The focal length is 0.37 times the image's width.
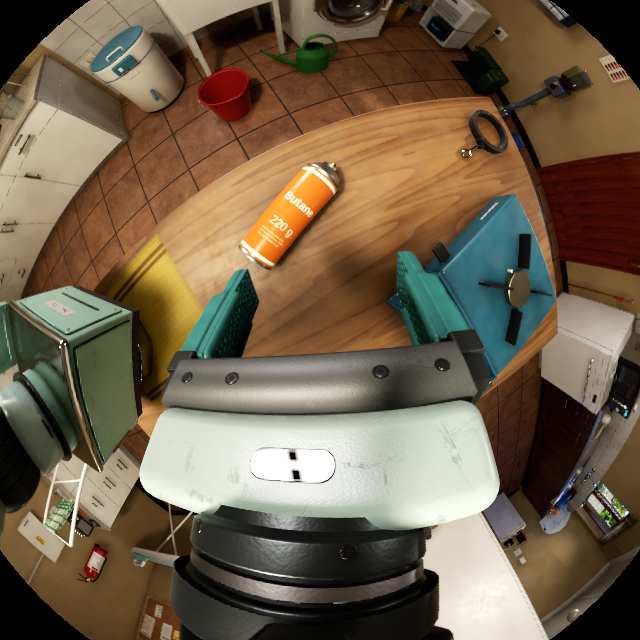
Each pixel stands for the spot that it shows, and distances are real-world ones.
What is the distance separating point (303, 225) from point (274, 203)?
0.177 feet

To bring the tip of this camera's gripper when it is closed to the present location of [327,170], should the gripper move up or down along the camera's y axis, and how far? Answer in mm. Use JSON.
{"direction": "up", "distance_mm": 187}

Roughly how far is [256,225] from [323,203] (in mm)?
103

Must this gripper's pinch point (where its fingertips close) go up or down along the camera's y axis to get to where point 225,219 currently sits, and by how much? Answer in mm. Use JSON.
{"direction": "up", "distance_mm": 143}

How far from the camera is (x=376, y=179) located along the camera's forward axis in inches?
13.83

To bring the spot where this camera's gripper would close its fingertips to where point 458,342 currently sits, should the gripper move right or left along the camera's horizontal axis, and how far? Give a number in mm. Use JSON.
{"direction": "right", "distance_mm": 47}

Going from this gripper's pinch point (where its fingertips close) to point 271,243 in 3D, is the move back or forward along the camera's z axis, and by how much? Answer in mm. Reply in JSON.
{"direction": "forward", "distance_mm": 165}

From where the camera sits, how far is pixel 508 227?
30.9 centimetres

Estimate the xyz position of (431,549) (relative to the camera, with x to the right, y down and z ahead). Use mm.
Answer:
(706, 1453, 876)

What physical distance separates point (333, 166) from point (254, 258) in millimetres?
182

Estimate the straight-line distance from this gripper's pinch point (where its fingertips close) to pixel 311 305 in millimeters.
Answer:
256

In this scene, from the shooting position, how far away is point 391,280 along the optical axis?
402 millimetres

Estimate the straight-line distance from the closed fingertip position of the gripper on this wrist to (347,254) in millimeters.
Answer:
252

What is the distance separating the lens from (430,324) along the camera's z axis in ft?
0.28

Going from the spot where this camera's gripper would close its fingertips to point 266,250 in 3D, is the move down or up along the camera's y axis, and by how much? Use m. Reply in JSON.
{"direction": "up", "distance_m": 0.070}

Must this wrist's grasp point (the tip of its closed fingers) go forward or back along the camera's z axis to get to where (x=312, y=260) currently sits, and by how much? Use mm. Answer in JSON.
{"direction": "forward", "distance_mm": 234}

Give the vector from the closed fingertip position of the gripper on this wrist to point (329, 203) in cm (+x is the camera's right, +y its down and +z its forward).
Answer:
(1.4, -16.5, 20.9)

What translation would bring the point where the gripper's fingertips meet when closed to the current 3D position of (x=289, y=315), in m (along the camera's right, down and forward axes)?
(-0.055, 0.020, 0.258)

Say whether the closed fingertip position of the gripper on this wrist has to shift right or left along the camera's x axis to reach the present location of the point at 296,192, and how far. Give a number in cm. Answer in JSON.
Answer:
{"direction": "left", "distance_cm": 3.5}

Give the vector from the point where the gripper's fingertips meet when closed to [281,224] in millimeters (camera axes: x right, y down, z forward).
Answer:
(-55, -105, 157)
